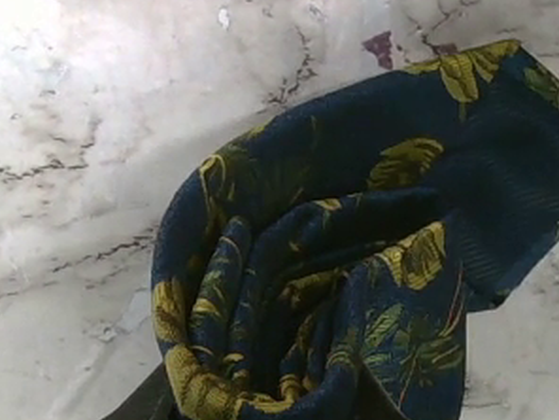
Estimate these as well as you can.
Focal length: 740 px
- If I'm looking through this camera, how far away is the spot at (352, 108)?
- Estimated at 6.6 inches.
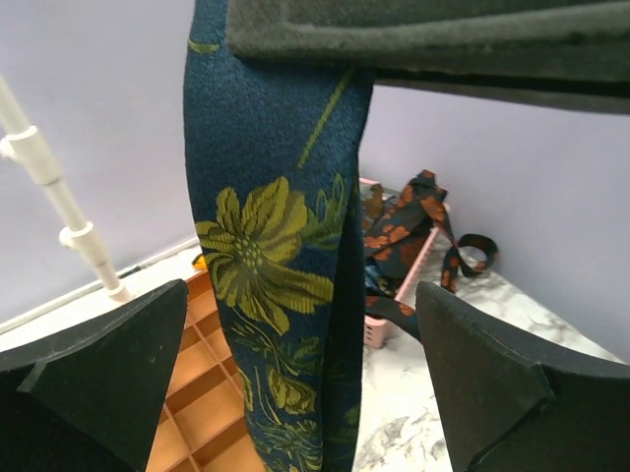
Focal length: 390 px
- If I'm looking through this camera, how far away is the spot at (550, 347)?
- Estimated at 3.3 inches.
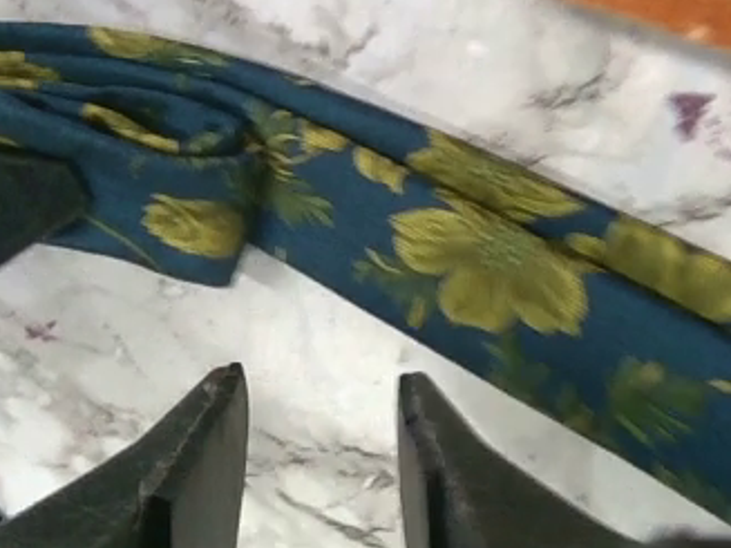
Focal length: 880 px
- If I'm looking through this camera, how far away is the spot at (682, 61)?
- Estimated at 6.6 inches.
